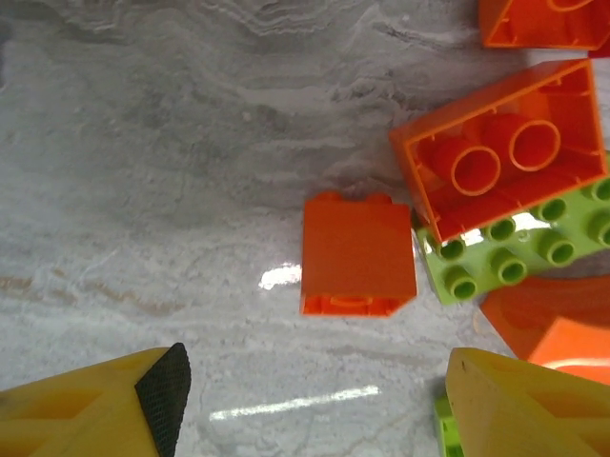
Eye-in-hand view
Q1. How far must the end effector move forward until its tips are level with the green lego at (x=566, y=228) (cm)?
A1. 4 centimeters

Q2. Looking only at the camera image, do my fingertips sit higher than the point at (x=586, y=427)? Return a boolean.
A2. true

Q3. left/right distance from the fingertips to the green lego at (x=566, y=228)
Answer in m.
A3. 0.08 meters to the right

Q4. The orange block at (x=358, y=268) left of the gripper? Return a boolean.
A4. false

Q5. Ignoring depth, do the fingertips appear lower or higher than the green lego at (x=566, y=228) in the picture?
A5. lower

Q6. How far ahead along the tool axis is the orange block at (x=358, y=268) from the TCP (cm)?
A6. 2 centimeters

